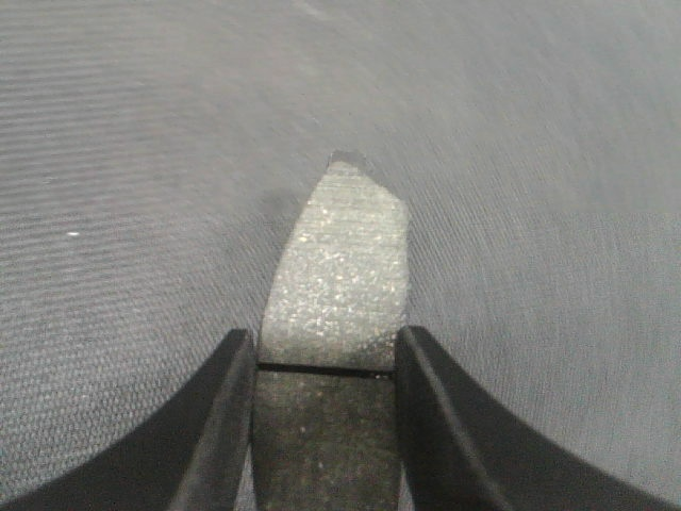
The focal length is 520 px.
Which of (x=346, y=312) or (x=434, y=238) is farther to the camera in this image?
(x=434, y=238)

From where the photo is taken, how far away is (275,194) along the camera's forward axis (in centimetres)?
17.5

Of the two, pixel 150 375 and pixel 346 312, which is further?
pixel 150 375

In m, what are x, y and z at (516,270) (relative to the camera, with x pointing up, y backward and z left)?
(-0.014, -0.198, -0.071)

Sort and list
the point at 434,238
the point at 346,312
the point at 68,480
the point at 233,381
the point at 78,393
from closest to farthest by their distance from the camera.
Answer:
the point at 68,480
the point at 233,381
the point at 346,312
the point at 78,393
the point at 434,238

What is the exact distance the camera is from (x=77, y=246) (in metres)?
0.160

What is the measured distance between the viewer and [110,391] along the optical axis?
0.527ft

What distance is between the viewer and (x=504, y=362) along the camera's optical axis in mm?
195

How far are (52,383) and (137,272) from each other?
0.040m

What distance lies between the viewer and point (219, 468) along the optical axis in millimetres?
82

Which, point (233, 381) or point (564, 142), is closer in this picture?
point (233, 381)

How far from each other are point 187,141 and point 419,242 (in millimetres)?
87

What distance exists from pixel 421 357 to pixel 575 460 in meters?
0.033

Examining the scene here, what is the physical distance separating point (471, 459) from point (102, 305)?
12.7 cm

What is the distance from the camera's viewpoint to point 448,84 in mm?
195

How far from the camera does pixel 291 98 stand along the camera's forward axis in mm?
179

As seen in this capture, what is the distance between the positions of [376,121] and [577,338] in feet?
0.372

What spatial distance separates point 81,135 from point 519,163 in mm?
154

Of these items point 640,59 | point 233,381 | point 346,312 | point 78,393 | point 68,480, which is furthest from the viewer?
point 640,59

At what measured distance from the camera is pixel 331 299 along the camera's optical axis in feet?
0.389

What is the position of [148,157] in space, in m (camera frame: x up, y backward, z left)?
(0.024, -0.166, 0.056)

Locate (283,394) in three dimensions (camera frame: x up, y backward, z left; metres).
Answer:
(-0.034, -0.110, 0.009)

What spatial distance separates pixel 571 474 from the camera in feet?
0.216
